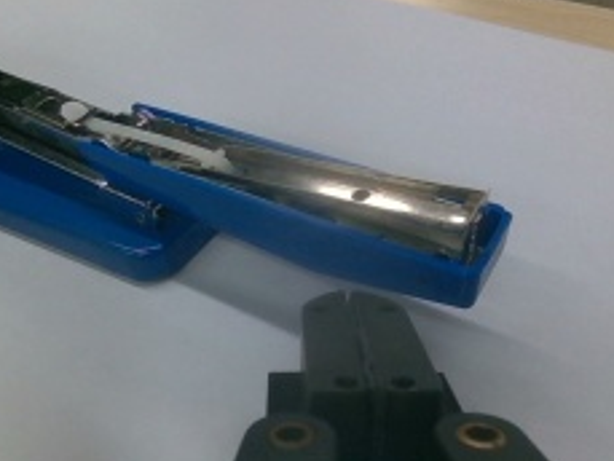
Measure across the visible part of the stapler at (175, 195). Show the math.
True span ≈ 4.6 cm
Edge pixels: (151, 279), (197, 123)
Span in pixels = √((197 − 151)² + (279 − 123)²) = 163 px
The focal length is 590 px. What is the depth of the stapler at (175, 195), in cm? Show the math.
Distance from the camera = focal length × true span / span in pixels = 590 × 4.6 / 163 = 16.7 cm
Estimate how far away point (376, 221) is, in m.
0.127
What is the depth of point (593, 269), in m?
0.166
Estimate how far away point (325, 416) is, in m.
0.072
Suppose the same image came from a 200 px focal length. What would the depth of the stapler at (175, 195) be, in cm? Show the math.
Distance from the camera = focal length × true span / span in pixels = 200 × 4.6 / 163 = 5.6 cm
